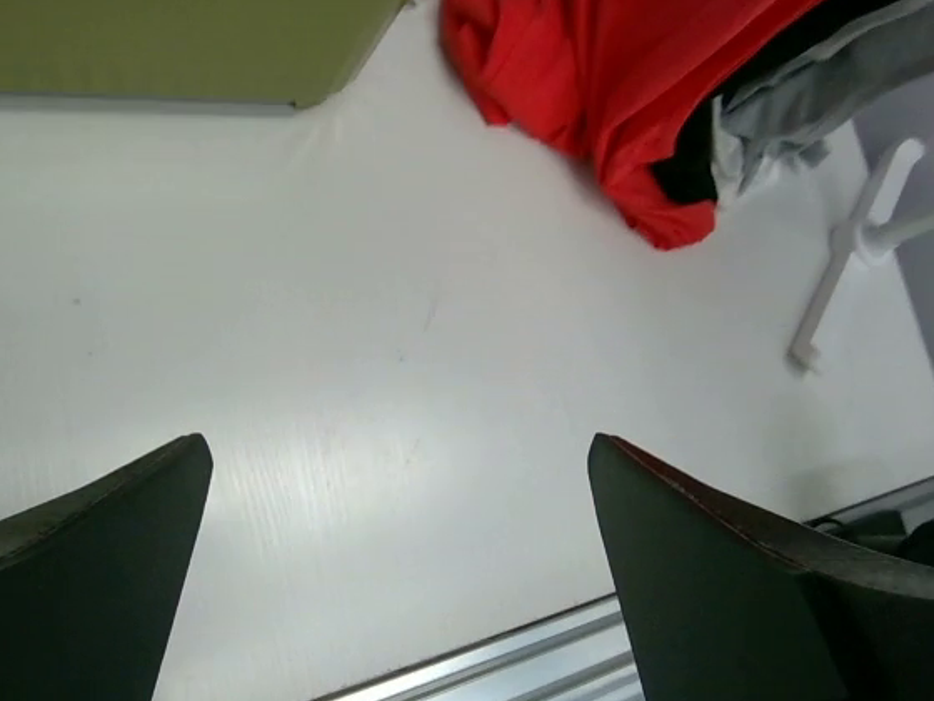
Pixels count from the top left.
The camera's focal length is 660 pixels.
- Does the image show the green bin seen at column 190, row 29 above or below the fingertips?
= above
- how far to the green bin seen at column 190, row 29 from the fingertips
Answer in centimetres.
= 30.5
